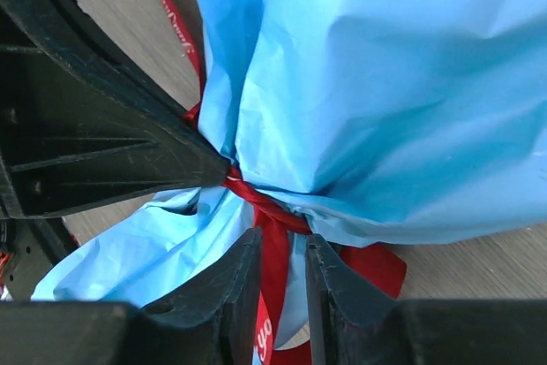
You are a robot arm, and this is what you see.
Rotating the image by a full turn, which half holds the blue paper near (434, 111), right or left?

Right.

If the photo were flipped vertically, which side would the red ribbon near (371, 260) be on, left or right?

Right.

